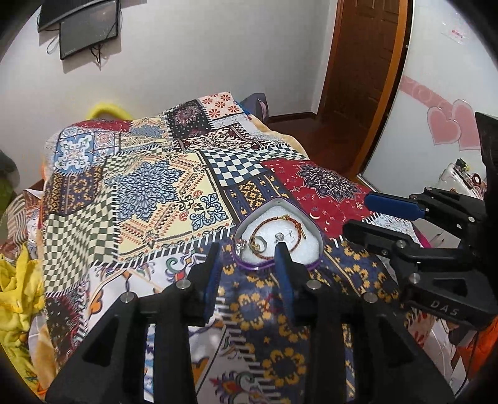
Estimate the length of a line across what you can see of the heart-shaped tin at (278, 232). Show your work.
Physical size ≈ 9.8 cm
Endpoints: (234, 234), (320, 232)
Apparent size = √((320 - 234)² + (234 - 232)²) = 86 px
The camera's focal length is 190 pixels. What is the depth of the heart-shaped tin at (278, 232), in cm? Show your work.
Distance = focal length × physical size / apparent size = 190 × 9.8 / 86 = 21.7 cm
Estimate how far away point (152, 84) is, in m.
0.997
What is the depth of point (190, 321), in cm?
6.3
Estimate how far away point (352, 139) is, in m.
1.680
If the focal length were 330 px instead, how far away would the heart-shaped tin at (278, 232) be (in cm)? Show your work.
Distance = focal length × physical size / apparent size = 330 × 9.8 / 86 = 37.6 cm
